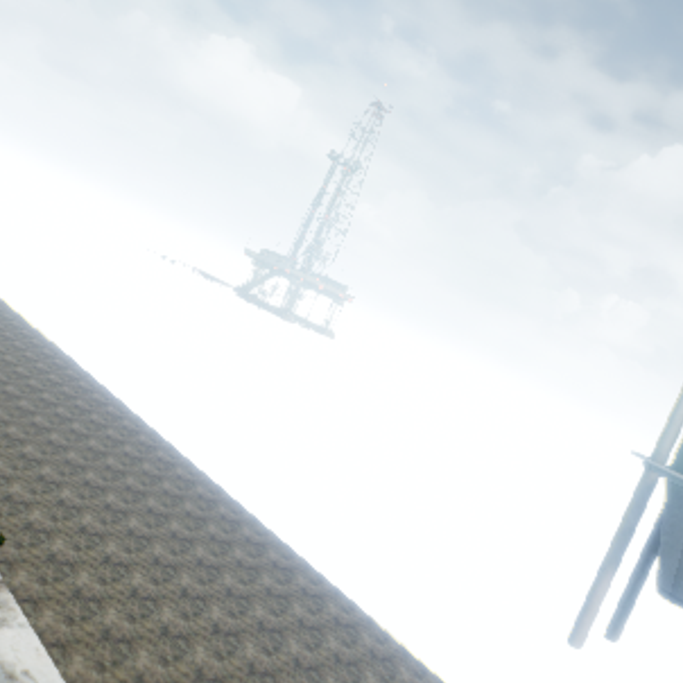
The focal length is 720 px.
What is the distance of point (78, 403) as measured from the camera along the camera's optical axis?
802 inches

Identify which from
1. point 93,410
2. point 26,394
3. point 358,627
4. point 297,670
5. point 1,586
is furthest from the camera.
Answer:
point 93,410

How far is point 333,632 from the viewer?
44.1ft

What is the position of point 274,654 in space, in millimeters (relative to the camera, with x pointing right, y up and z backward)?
(-1051, -4994, -11745)

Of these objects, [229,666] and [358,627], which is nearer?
[229,666]

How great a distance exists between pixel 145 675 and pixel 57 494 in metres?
5.33

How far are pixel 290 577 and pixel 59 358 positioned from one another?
43.8ft

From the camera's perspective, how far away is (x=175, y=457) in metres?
19.4

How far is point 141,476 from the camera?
17.0m

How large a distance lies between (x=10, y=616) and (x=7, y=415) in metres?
15.4

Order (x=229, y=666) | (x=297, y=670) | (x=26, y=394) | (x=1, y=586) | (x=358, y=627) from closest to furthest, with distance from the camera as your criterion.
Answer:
1. (x=1, y=586)
2. (x=229, y=666)
3. (x=297, y=670)
4. (x=358, y=627)
5. (x=26, y=394)

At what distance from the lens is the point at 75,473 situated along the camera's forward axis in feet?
50.6

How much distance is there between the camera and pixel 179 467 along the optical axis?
61.8 ft

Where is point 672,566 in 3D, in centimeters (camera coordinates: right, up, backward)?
(837, -566, -1824)

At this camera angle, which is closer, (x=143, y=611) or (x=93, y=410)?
(x=143, y=611)

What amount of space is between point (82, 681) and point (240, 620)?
3599 mm

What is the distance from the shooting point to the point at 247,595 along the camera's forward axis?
43.8 feet

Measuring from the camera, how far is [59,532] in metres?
12.6

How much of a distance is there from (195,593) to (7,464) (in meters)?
4.80

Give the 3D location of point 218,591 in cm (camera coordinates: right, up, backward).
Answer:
(-217, -442, -1303)

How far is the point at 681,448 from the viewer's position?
735 inches

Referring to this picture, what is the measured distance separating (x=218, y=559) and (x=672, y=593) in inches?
457
